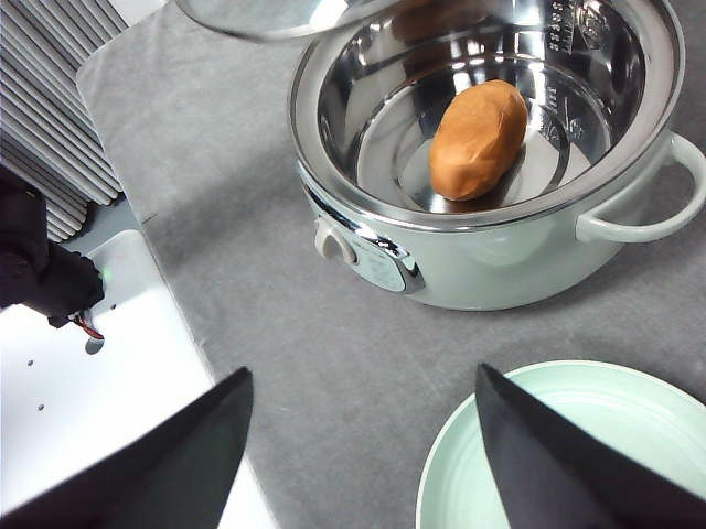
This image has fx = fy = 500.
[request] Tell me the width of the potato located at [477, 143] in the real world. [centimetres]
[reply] 5.8 cm
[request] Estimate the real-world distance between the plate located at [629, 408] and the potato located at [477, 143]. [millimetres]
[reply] 195 mm
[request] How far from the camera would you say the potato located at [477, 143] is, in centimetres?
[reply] 32.7 cm
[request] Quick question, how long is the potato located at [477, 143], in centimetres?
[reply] 8.6 cm
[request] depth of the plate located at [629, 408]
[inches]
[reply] 12.5 in
